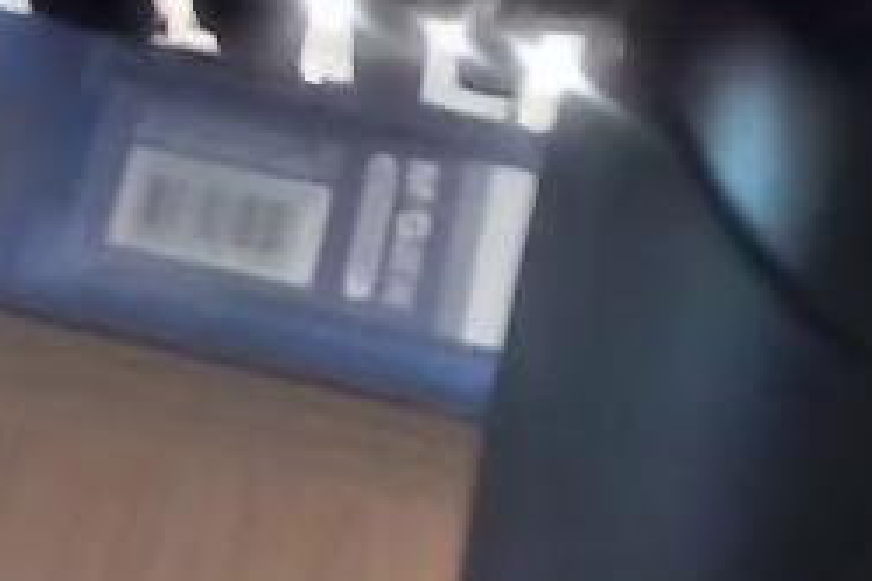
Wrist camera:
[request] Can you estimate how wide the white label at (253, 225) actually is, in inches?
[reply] Somewhere near 0.6 in.
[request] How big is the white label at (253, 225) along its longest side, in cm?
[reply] Probably 3.3 cm.
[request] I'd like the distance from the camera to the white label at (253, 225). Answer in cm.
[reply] It's roughly 16.3 cm from the lens.
